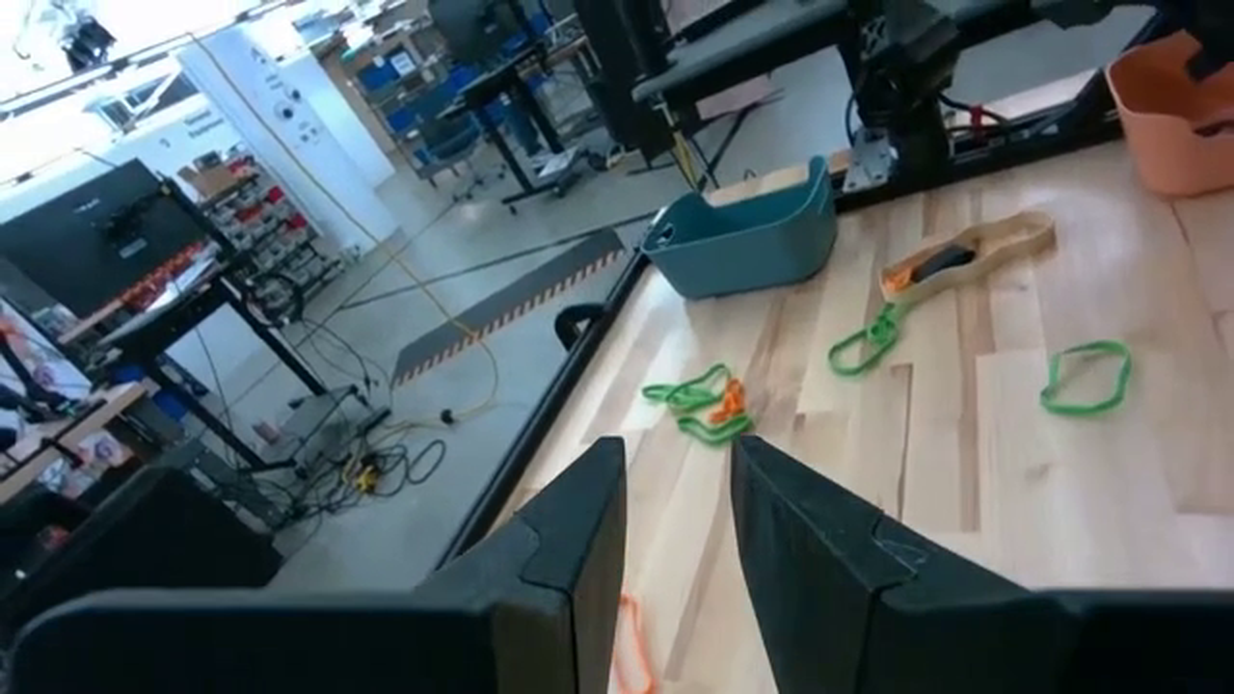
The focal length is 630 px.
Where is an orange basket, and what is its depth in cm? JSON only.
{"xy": [1153, 87], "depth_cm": 53.2}
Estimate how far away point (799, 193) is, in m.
0.72
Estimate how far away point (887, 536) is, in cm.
6.9
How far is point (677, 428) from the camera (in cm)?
56.4
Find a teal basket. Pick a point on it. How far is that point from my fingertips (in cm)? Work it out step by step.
Where the fingertips would meet: pixel (680, 461), depth ≈ 11.0 cm
Teal basket: pixel (752, 243), depth ≈ 62.7 cm
Forward = object depth − fingertip depth = 62.7 − 11.0 = 51.7 cm
Right of the fingertips ≈ 12.0 cm
Down from the fingertips ≈ -12.8 cm
Distance = √(forward² + right² + down²) = √(51.7² + 12.0² + (-12.8)²) = 54.6 cm
